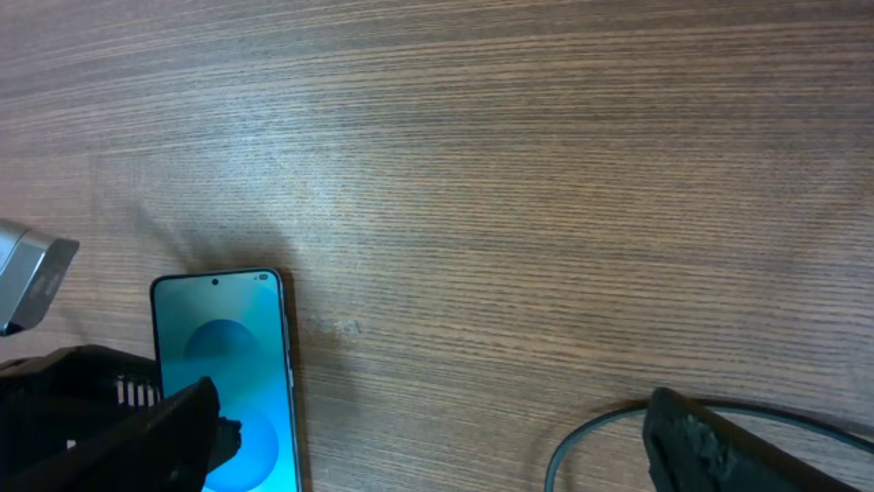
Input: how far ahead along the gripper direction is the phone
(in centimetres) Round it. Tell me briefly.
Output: 12 cm forward.
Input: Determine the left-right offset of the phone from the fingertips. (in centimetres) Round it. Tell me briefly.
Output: Looks like 11 cm to the left.
